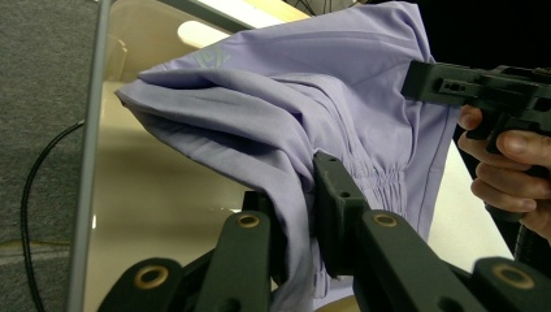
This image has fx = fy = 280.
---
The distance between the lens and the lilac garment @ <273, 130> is 9.5cm.
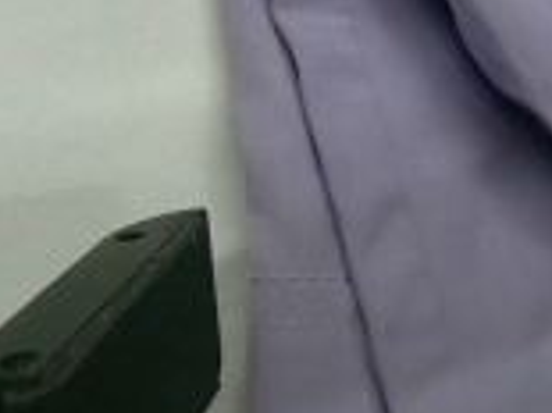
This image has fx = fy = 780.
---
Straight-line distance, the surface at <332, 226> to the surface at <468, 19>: 3.7cm.
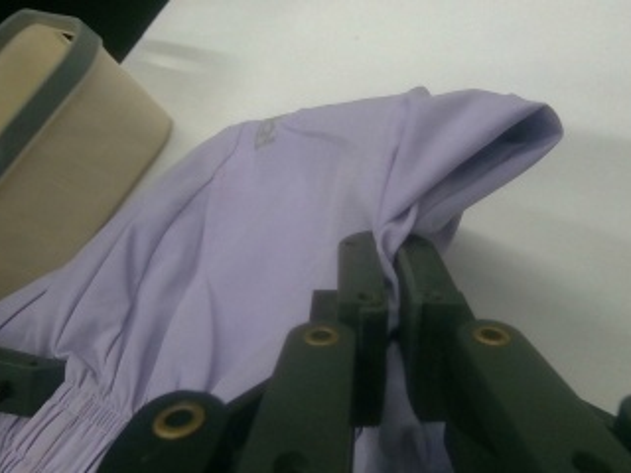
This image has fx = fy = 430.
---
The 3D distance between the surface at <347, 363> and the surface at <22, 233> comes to 30.7cm.
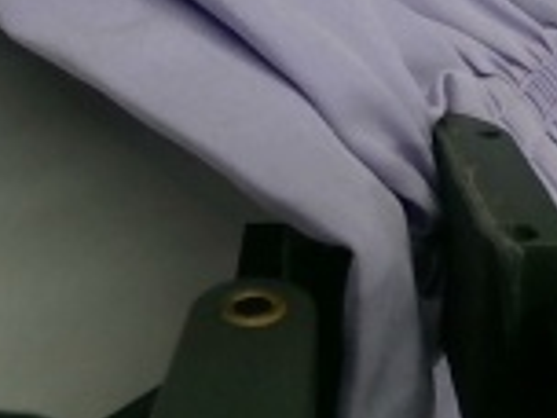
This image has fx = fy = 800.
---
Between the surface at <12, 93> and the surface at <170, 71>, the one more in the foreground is the surface at <170, 71>.
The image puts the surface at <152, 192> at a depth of 15.9cm.
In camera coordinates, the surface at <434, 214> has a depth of 8.8cm.
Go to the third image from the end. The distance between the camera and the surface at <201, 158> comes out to 12.1cm.
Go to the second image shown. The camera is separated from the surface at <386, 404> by 11.2cm.
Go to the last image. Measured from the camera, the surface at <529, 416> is 7.1cm away.
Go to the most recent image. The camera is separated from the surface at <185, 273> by 15.9cm.
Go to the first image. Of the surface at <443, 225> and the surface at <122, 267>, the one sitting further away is the surface at <443, 225>.
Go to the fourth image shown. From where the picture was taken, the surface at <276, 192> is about 7.5cm away.
